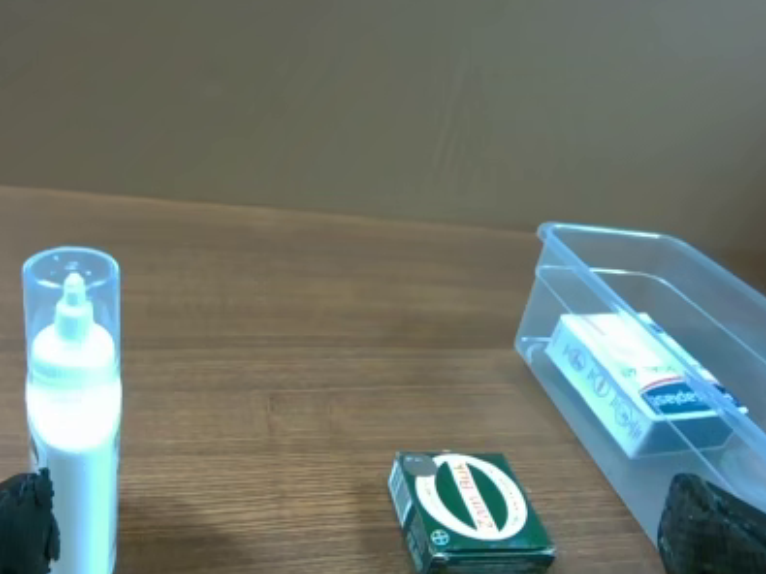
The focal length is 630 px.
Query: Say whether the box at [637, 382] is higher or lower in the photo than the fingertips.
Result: higher
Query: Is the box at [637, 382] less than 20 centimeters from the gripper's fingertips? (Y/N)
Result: N
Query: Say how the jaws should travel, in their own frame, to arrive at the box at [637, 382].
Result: 15.5 centimeters right, 13.4 centimeters down, 22.3 centimeters forward
